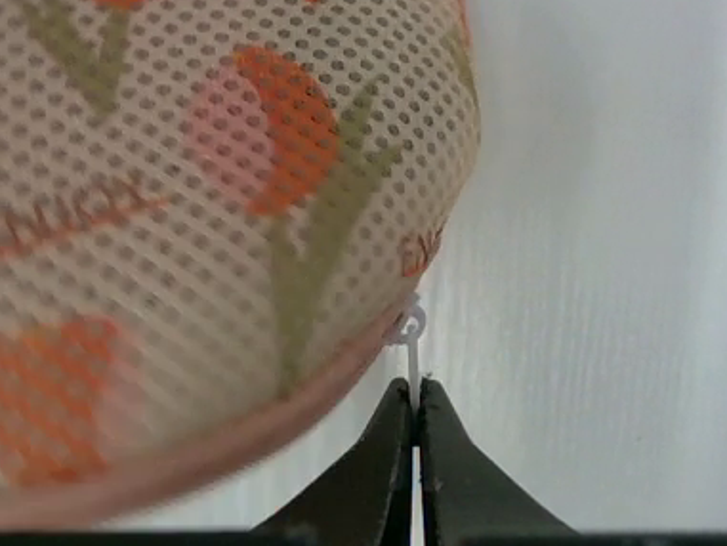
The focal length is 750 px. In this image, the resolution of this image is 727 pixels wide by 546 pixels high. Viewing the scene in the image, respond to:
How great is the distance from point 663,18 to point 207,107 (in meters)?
0.124

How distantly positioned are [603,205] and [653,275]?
0.077ft

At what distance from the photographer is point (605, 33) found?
0.183 m

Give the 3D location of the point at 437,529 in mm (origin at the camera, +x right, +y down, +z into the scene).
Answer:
(8, 27, 78)

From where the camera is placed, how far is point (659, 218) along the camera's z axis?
189mm

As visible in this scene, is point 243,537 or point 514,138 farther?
point 514,138

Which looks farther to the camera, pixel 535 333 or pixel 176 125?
pixel 535 333

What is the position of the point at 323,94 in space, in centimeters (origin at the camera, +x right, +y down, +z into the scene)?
(-0.6, -2.9, 12.4)

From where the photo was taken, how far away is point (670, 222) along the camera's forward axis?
190mm

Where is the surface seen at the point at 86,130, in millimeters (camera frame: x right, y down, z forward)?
(-43, -22, 121)

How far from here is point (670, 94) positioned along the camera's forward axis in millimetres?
186

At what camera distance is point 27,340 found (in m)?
0.117

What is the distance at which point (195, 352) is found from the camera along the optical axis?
121 millimetres

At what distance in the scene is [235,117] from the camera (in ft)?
0.402

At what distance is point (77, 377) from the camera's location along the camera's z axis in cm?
11.7

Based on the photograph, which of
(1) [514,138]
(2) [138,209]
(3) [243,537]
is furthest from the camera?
(1) [514,138]

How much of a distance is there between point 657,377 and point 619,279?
29 millimetres

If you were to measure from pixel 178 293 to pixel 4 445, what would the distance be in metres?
0.034

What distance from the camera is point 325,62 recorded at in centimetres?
12.6

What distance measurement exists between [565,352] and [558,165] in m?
0.048

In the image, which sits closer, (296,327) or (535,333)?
(296,327)

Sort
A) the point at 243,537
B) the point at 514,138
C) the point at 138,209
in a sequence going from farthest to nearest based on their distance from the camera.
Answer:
the point at 514,138 > the point at 138,209 > the point at 243,537

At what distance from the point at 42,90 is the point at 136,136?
0.016m
